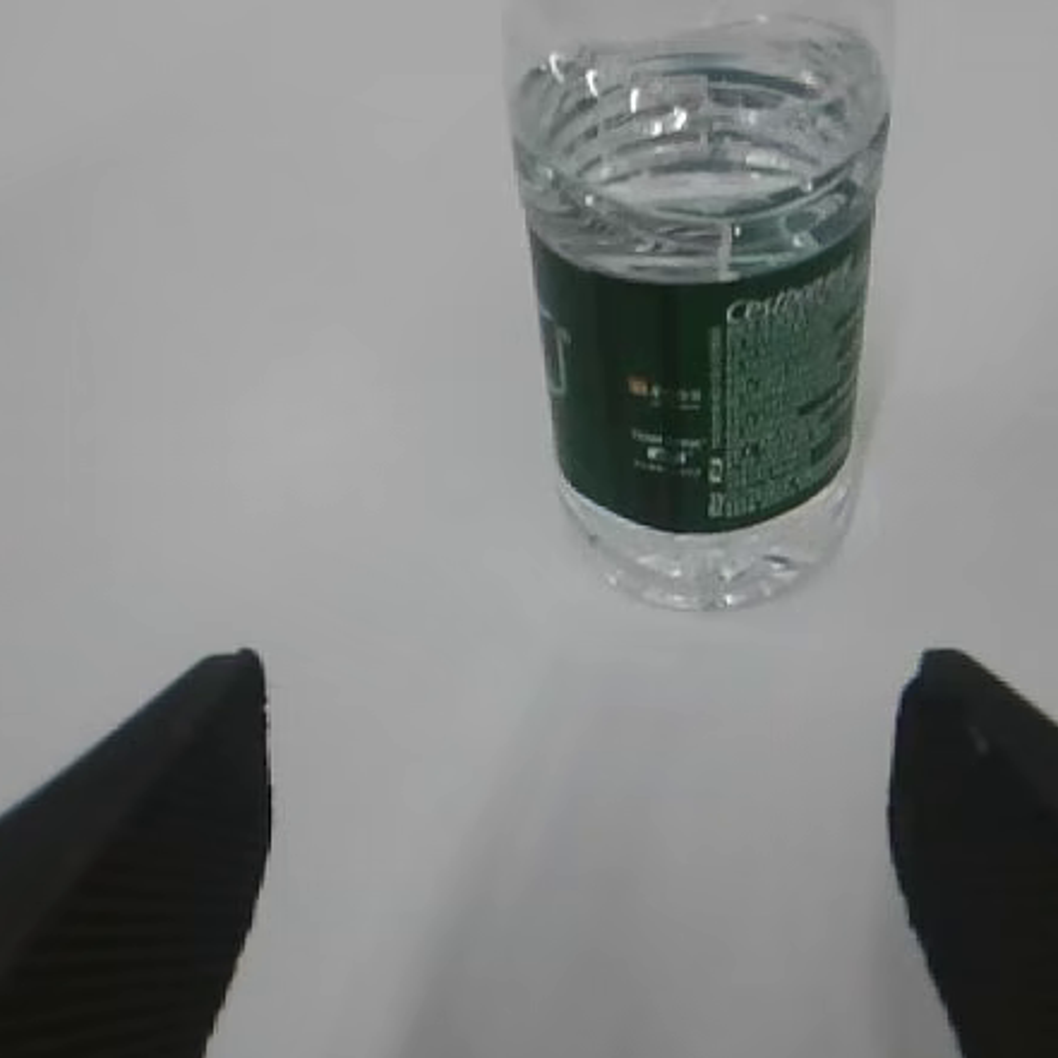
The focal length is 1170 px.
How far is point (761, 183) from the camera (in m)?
0.170
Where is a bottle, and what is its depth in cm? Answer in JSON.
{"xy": [699, 63], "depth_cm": 16.6}
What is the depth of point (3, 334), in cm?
31.8
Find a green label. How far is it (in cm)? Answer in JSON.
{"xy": [704, 399], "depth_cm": 18.9}
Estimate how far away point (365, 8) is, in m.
0.453
